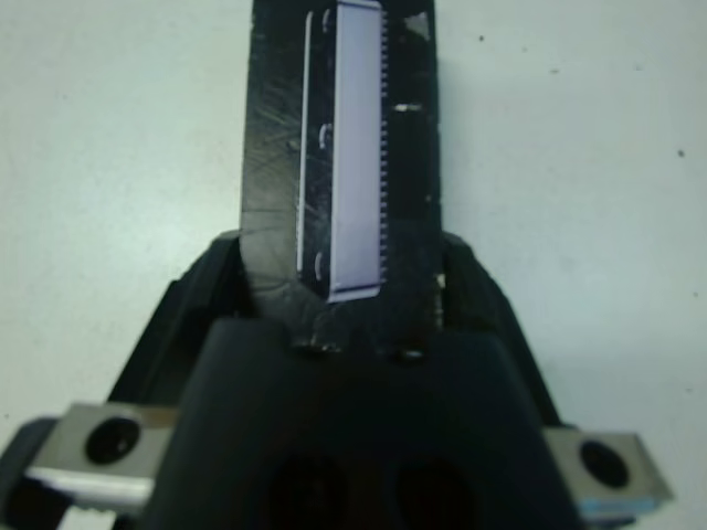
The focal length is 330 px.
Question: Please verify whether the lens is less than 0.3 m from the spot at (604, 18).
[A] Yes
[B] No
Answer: [A]

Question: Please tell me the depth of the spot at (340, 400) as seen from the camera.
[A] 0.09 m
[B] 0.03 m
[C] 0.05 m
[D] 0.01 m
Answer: [C]

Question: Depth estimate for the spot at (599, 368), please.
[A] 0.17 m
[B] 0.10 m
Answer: [B]

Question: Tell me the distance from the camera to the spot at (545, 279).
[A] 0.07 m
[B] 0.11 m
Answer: [B]

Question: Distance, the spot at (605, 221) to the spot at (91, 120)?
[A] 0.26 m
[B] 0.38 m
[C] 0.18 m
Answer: [C]

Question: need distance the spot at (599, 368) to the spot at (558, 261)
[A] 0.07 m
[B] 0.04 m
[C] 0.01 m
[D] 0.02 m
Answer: [B]

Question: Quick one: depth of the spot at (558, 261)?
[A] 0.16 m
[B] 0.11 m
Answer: [B]

